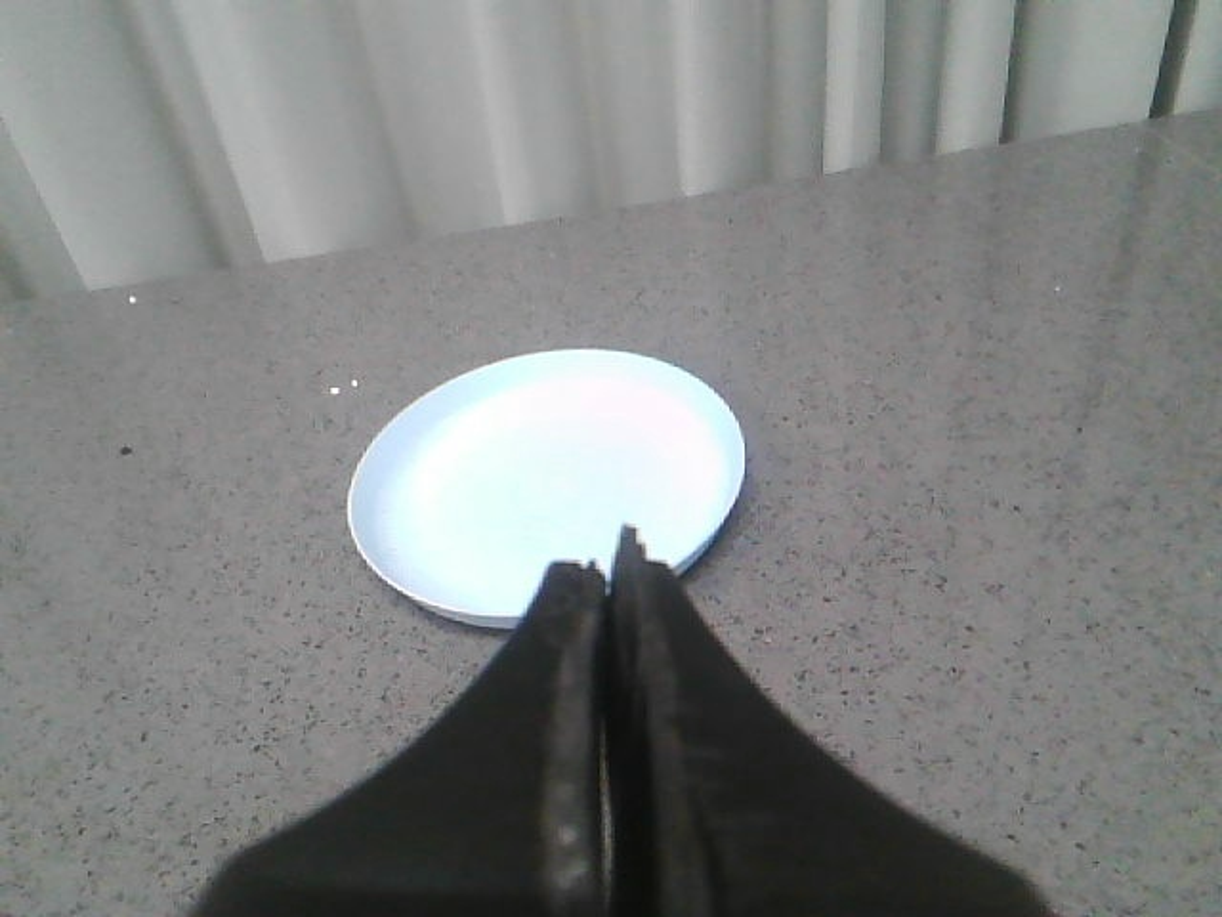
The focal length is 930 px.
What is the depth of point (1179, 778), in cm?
30.2
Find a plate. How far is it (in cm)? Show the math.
Location: (516, 469)
Edges: (356, 541), (736, 418)
Apparent size = sqrt((736 - 356)**2 + (541 - 418)**2) = 399 px
True size ~ 18.2 cm
Depth = focal length * true size / apparent size = 930 * 18.2 / 399 = 42.4 cm
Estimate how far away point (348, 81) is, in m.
0.626
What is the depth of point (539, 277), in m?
0.620
